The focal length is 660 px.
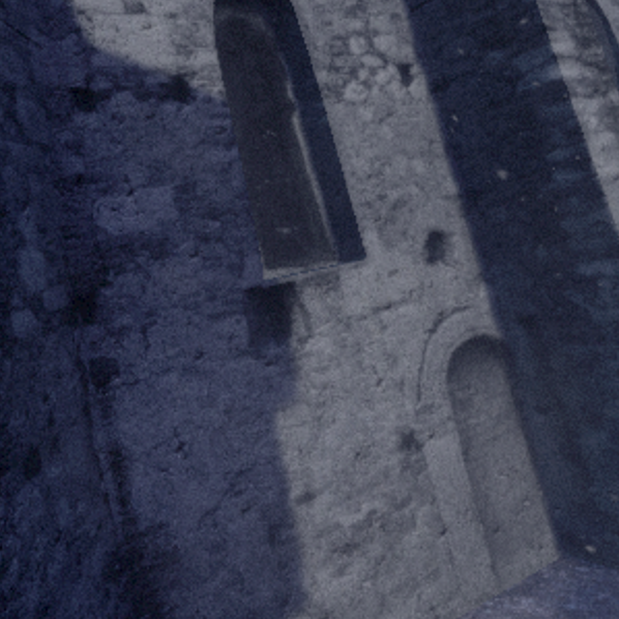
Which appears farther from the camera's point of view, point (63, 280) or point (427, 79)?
point (427, 79)

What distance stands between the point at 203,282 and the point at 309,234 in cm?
133

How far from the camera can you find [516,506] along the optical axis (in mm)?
6489

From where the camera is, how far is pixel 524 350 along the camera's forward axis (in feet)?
21.3

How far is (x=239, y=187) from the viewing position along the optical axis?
16.6 feet

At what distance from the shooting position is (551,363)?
632 cm

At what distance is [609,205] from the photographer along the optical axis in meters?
5.50

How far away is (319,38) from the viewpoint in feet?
18.4

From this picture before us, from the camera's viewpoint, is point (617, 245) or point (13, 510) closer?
point (13, 510)

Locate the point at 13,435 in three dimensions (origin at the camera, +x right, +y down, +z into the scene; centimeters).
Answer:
(-145, 62, 320)

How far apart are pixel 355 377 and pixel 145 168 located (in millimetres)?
2335

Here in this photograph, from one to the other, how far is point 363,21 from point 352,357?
118 inches

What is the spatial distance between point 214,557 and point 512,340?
330 centimetres

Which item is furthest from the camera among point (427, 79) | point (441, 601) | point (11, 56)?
point (427, 79)

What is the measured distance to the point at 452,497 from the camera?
19.9ft

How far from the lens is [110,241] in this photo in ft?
14.5

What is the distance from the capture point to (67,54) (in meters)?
4.27

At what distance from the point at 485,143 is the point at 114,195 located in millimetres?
3413

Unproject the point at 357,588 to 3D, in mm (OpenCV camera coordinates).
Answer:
(272, 1958, 5480)

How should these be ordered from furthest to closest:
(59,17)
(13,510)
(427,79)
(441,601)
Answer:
(427,79)
(441,601)
(59,17)
(13,510)

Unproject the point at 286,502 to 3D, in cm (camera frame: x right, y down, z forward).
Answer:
(-21, 133, 517)

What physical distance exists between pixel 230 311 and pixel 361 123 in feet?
6.95
